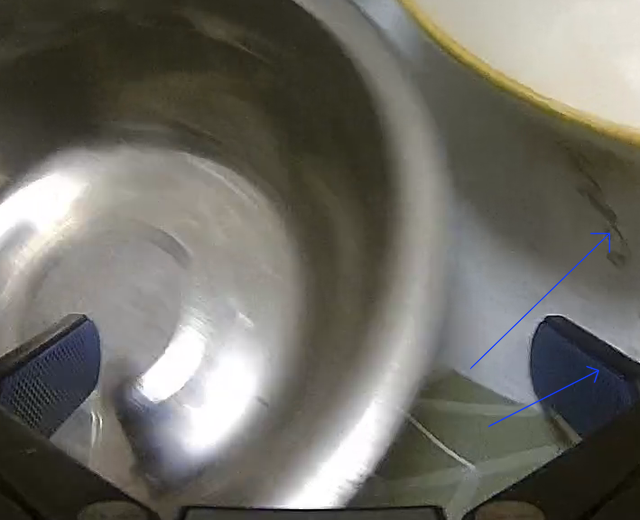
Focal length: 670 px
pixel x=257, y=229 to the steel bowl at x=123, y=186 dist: 4.2cm
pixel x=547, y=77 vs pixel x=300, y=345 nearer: pixel x=300, y=345
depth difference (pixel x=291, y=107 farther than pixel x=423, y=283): 4.5cm
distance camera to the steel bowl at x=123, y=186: 17.9cm
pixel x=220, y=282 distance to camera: 16.6cm
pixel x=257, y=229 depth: 16.7cm
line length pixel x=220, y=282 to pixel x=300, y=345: 2.7cm
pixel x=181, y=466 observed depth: 14.7cm
